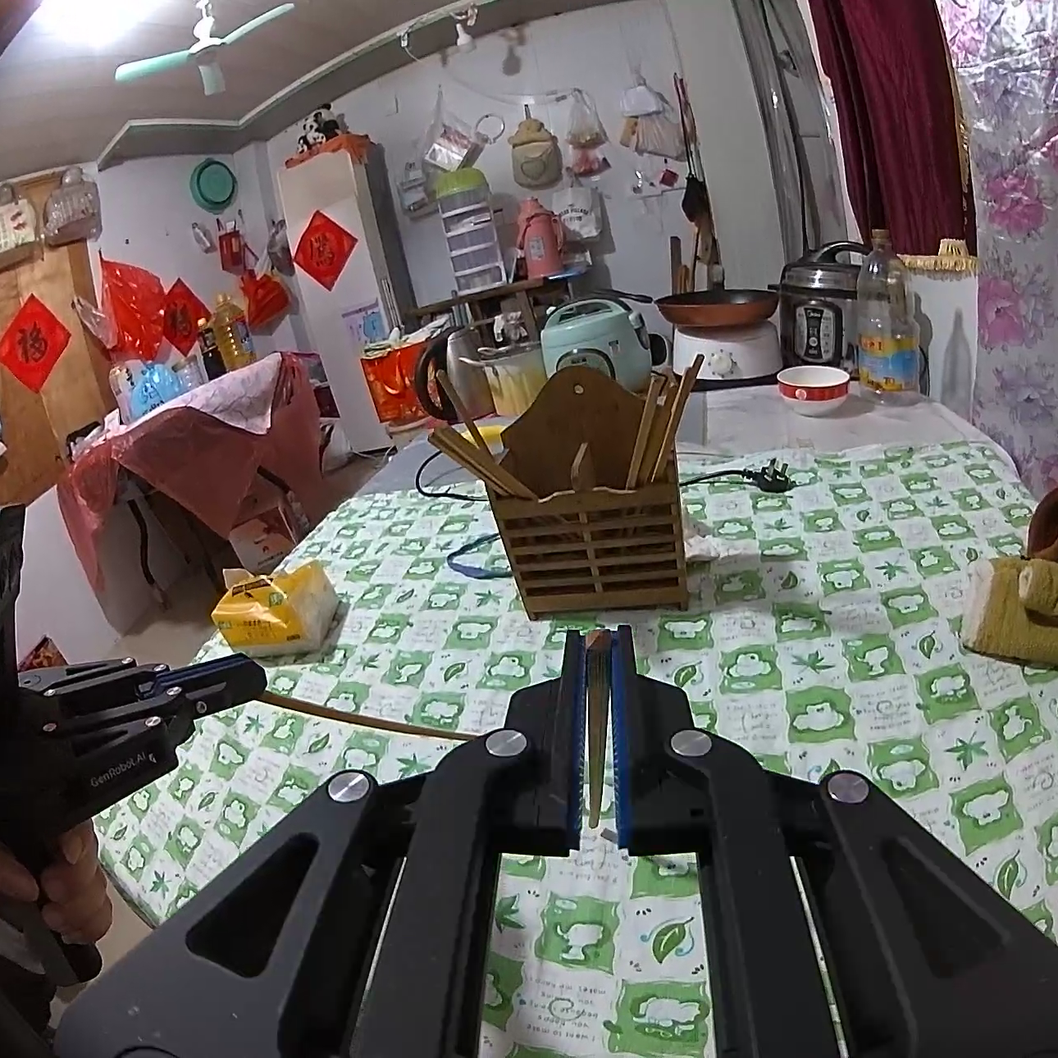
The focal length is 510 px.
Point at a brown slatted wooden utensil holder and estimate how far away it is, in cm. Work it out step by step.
Pixel: (600, 549)
Endpoints: (511, 565), (683, 530)
Size in the image = √((683 - 511)² + (565 - 530)²) = 176 px
Physical size ≈ 14.4 cm
Distance from the camera = focal length × physical size / size in the image = 510 × 14.4 / 176 = 41.7 cm
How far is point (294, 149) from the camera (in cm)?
197.3
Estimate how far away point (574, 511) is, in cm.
38.0
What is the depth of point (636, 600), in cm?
41.6
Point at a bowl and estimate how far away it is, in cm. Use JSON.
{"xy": [810, 389], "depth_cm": 69.7}
